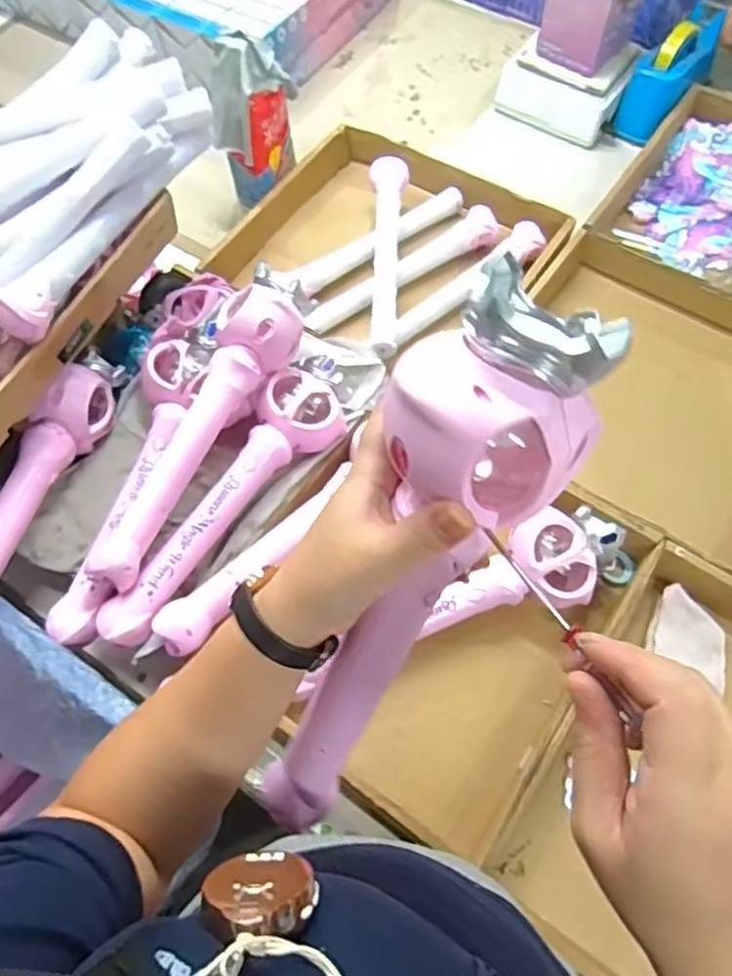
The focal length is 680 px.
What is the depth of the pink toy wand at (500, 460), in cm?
35.8
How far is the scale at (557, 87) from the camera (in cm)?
102.9
